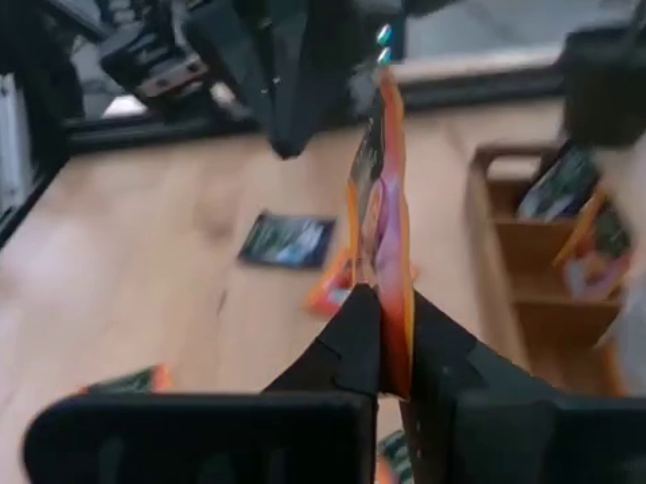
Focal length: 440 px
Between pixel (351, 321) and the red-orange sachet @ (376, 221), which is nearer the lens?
Pixel (351, 321)
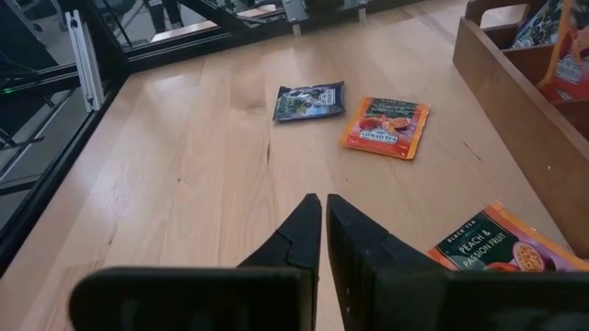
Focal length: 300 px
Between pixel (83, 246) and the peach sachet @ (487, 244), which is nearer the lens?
The peach sachet @ (487, 244)
